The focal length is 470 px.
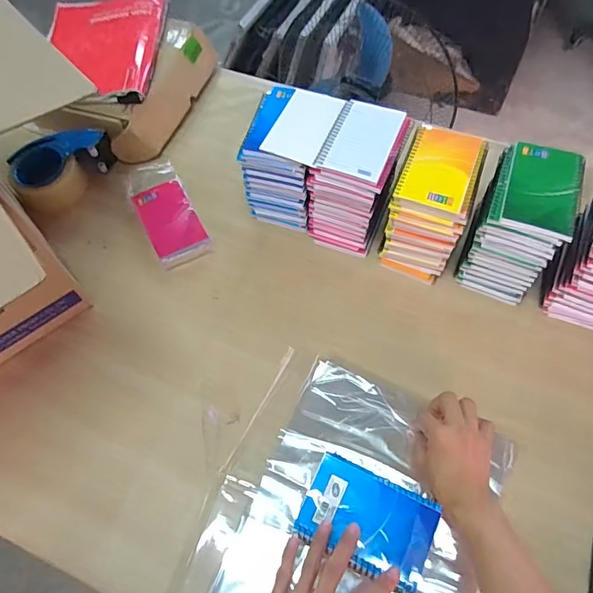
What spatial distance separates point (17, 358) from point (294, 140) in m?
0.497

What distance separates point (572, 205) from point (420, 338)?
0.837 ft

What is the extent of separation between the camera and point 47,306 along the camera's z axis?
0.649 meters

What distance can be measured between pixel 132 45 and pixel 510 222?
2.545 ft

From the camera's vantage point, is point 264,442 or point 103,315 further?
point 103,315

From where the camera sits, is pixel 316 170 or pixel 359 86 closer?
pixel 316 170

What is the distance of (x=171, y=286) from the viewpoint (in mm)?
717

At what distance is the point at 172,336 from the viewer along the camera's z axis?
0.667 meters

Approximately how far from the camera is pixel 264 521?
1.792ft

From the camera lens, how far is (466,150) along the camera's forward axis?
2.041 ft

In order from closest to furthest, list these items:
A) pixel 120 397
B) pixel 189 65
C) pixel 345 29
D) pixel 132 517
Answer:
pixel 132 517 < pixel 120 397 < pixel 189 65 < pixel 345 29

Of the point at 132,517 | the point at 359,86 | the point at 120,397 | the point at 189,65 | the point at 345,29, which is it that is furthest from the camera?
the point at 345,29

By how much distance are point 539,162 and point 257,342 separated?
447 mm

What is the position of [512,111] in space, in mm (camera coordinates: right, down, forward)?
(1083, -928, 2346)

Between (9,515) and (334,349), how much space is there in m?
0.453

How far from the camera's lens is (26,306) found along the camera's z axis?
24.41 inches

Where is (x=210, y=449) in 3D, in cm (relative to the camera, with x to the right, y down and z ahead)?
(-10.9, 19.4, 59.3)

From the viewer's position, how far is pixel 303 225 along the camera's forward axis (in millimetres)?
755

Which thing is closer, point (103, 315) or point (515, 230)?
point (515, 230)

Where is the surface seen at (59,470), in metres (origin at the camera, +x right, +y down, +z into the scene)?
(-0.300, 0.221, 0.592)

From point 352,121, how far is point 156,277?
1.230 ft

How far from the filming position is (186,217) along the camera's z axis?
0.756m

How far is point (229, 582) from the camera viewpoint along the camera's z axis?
516 mm
